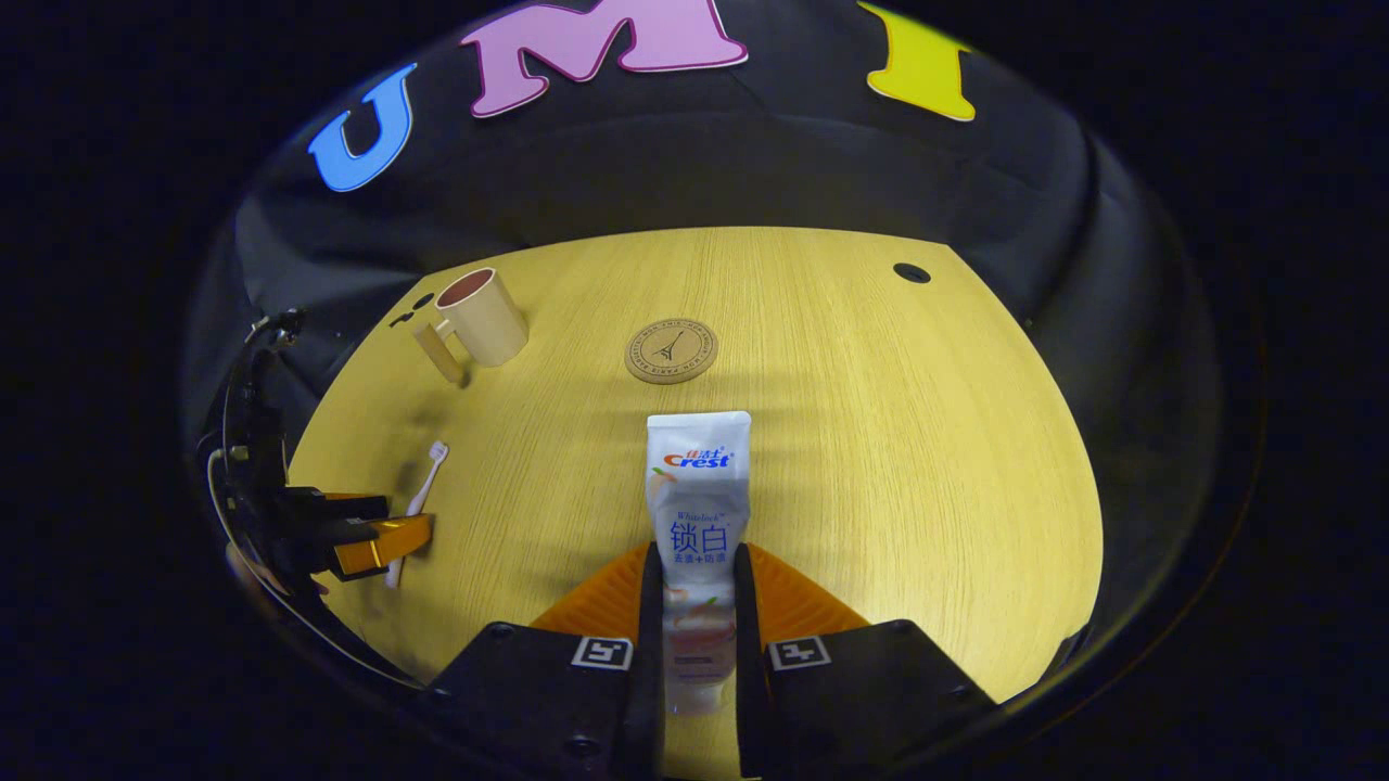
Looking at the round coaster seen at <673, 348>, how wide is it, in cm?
8.8
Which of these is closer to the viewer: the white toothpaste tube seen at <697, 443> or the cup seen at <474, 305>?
white toothpaste tube
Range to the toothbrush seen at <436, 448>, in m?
0.269
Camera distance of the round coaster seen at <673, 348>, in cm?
33.3
